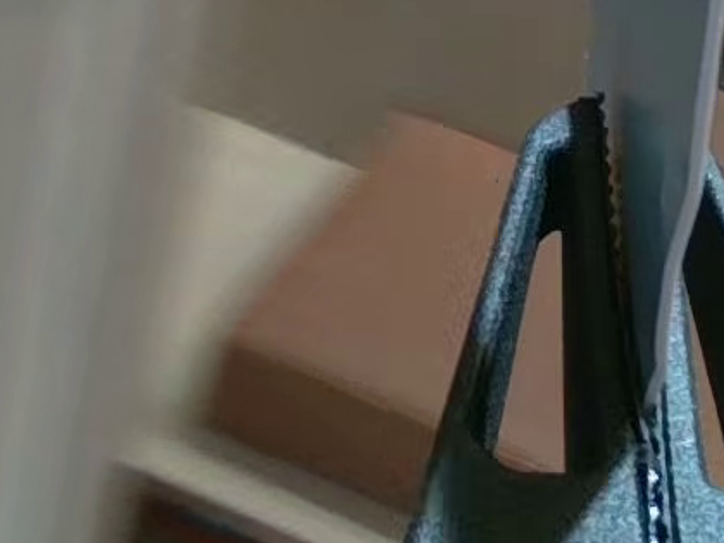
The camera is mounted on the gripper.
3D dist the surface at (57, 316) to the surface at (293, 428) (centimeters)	39.1
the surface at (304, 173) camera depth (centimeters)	117.0
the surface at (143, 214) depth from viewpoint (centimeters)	45.5
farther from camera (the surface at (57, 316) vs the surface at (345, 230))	surface at (345, 230)
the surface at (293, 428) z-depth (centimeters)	83.1
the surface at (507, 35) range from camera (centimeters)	109.2
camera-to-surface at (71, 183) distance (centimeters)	42.6
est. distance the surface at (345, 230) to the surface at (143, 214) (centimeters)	49.5
